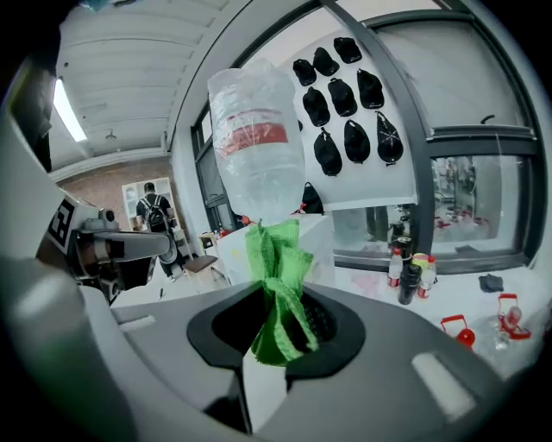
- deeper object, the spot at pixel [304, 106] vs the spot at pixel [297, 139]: the spot at pixel [304, 106]
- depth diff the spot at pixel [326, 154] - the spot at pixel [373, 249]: -13.4 centimetres
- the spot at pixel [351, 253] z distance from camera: 87.1 centimetres
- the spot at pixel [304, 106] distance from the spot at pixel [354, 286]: 111.0 centimetres
